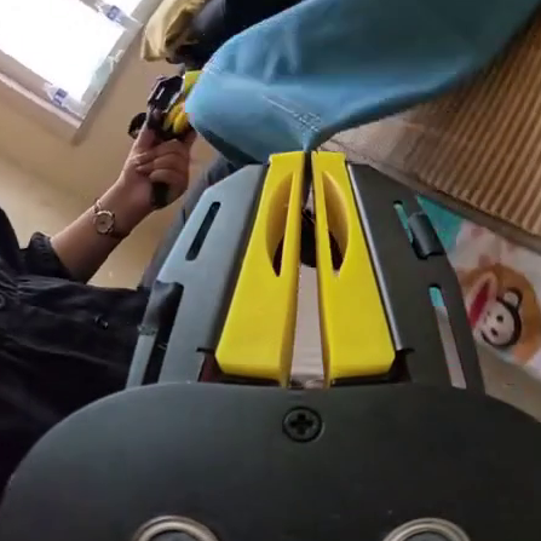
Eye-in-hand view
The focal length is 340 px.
farther target (the point at (x=78, y=186), the point at (x=179, y=1)) = The point at (x=78, y=186)
farther target (the point at (x=56, y=218), the point at (x=151, y=41)) = The point at (x=56, y=218)
range to the point at (x=40, y=45) = 1.26 m
range the point at (x=51, y=130) to the point at (x=151, y=41) = 1.02 m
measured depth of the point at (x=115, y=132) = 1.50 m
direct distance the point at (x=179, y=1)–the point at (x=56, y=218) = 1.18 m
line length the point at (x=40, y=45) to the point at (x=78, y=186) = 0.77 m
